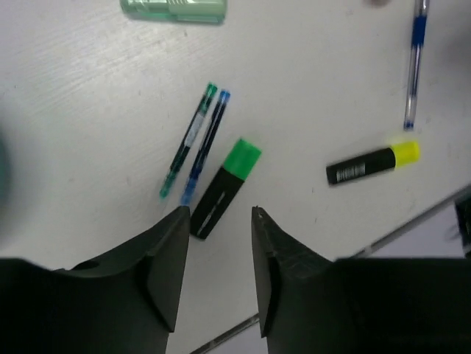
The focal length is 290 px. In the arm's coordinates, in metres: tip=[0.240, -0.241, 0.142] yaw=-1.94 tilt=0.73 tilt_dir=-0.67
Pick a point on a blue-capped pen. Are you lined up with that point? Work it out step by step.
Blue-capped pen: at (417, 43)
Where the gripper would land, going straight down: (190, 172)
Gap right in the picture ≈ 0.235 m
Gap up in the picture ≈ 0.125 m
Picture right, in the arm's axes = (cos(yaw), sin(yaw)) = (cos(-1.94), sin(-1.94)) = (-0.361, -0.933)
Picture up, in the arm's axes = (-sin(yaw), cos(yaw)) = (0.933, -0.361)
Move = gap right · picture right + gap up · picture up = 0.235 · (-0.361, -0.933) + 0.125 · (0.933, -0.361) = (0.032, -0.264) m
Goal = tip + move = (0.240, -0.241) + (0.032, -0.264) = (0.272, -0.505) m
Distance to move = √(0.032² + (-0.264)²) = 0.266 m
Lined up (within 0.02 m)? 0.266 ≥ 0.02, so no
